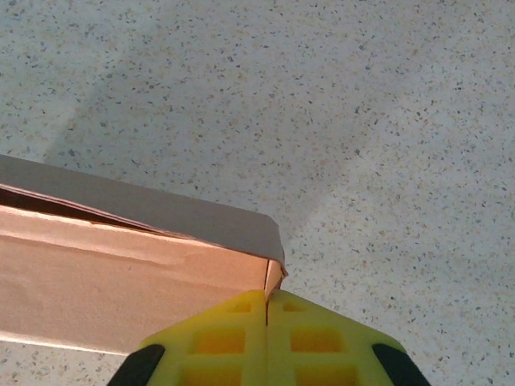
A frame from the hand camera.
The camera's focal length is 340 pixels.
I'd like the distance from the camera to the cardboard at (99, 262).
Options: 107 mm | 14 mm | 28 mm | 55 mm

107 mm

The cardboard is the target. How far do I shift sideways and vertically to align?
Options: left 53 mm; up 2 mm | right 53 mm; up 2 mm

left 53 mm; up 2 mm

